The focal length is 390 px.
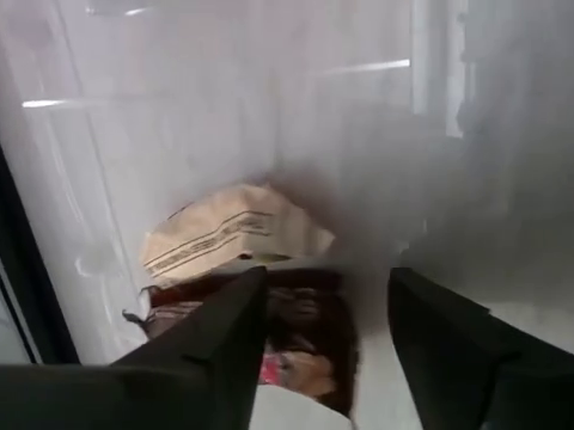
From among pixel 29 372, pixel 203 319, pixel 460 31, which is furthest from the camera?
pixel 460 31

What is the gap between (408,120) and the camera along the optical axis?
0.11 metres

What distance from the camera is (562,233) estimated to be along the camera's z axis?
0.10 m

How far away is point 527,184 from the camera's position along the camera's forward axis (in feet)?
0.32

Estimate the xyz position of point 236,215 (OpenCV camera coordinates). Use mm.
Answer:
(-16, 0, 120)

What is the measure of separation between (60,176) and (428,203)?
0.581ft

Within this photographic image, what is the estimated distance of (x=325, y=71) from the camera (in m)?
0.11

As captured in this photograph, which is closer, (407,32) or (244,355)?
(244,355)

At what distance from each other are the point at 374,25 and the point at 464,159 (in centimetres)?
4.3

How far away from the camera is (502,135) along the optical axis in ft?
0.31

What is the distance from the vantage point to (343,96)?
114 millimetres

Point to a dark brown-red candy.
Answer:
(300, 341)

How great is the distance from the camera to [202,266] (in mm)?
120

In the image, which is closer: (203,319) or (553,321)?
(203,319)

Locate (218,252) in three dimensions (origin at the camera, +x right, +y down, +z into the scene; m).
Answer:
(-0.021, 0.012, 0.119)

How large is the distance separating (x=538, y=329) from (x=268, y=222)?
8.3 centimetres

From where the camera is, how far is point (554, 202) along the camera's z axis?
96 mm

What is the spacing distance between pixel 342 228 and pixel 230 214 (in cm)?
3.7
